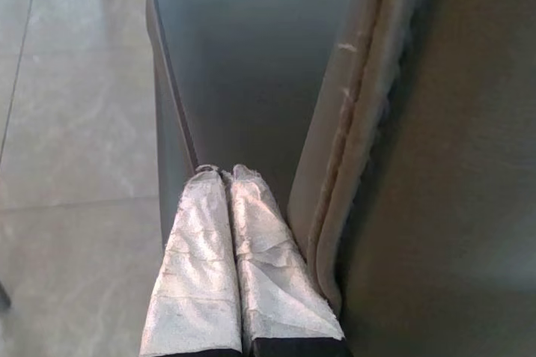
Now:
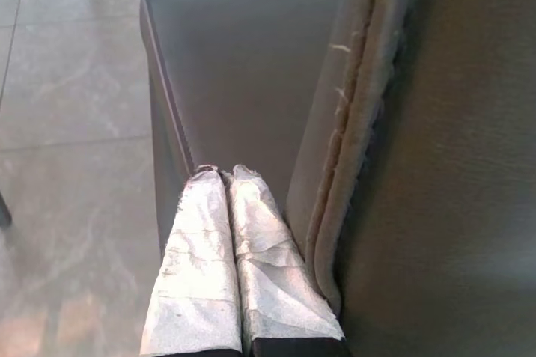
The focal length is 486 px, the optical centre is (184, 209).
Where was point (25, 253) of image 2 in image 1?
[25, 346]
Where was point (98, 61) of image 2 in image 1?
[112, 100]
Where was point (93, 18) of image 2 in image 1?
[106, 47]
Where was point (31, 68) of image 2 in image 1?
[38, 107]
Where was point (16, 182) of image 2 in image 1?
[17, 252]
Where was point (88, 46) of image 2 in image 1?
[101, 82]
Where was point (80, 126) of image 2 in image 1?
[91, 181]
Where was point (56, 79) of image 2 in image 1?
[65, 122]
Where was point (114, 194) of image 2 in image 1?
[128, 271]
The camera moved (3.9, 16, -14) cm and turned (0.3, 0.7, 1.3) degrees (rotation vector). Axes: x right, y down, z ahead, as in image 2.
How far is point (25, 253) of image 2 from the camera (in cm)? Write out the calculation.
In image 1: (25, 346)
Lens distortion: small
Without the rotation = (25, 346) rotated by (-0.3, -0.7, -1.3) degrees = (21, 353)
Shift in y = 353 − 253 = 100 px
Pixels from centre = 353 − 209 = 144 px
Depth = (focal length × move down − pixels from centre × move ahead) / shift = (486 × 16 − 144 × (-14)) / 100 = (7776 − (-2016)) / 100 = 9792 / 100 = 97.9 cm
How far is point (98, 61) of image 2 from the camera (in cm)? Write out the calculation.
In image 1: (112, 100)
Lens distortion: small
Without the rotation = (112, 100) rotated by (-0.3, -0.7, -1.3) degrees = (104, 104)
Shift in y = 104 − 61 = 43 px
Pixels from centre = 104 − 209 = -105 px
Depth = (focal length × move down − pixels from centre × move ahead) / shift = (486 × 16 − (-105) × (-14)) / 43 = (7776 − 1470) / 43 = 6306 / 43 = 146.7 cm
